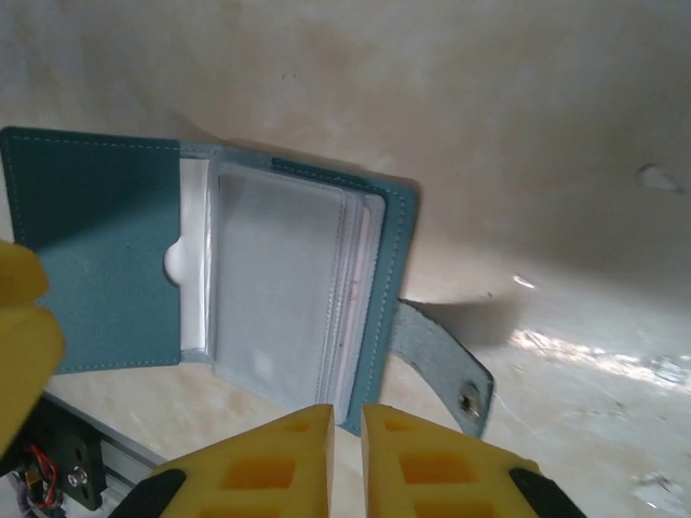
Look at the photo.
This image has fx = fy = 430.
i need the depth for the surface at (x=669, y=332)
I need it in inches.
4.6 in
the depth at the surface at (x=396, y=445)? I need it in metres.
0.070 m
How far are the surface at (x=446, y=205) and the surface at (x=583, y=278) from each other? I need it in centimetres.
4.6 cm
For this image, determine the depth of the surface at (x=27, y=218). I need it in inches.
6.1 in
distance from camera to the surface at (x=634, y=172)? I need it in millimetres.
111 mm
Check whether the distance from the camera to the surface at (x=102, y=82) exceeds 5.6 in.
yes
